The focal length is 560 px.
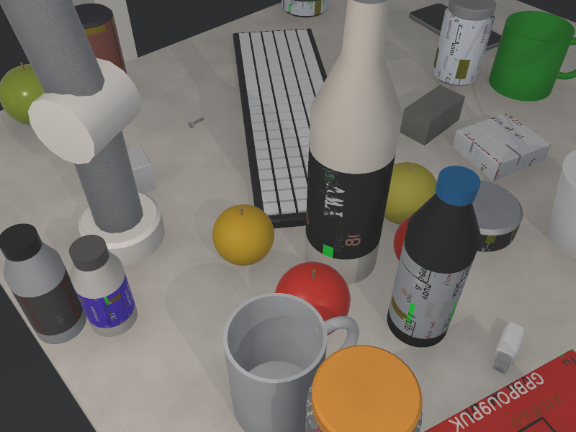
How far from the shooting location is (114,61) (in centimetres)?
75.2

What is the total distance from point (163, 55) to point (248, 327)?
1.906 ft

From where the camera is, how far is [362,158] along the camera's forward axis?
1.471ft

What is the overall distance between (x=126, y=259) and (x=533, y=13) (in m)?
0.66

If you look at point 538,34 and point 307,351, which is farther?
point 538,34

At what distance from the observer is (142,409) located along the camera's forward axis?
0.47 m

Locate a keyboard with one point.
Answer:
(279, 117)

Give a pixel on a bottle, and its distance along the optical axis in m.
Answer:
(101, 286), 0.474 m

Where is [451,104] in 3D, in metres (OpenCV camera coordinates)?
(0.214, -0.146, 0.727)

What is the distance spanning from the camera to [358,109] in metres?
0.43

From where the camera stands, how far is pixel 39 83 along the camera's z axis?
2.317 feet

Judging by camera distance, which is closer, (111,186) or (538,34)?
(111,186)

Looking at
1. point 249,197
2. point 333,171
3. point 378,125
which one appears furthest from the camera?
point 249,197

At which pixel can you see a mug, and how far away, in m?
[276, 352], 0.491 m

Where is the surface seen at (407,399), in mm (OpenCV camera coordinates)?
(72, 110, 334)

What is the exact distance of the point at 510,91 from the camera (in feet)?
2.62

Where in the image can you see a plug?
[508, 347]

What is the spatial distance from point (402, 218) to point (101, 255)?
0.31m

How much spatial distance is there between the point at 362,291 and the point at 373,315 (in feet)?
0.09

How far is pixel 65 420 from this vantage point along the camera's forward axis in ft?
4.50

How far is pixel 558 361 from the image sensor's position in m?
0.42
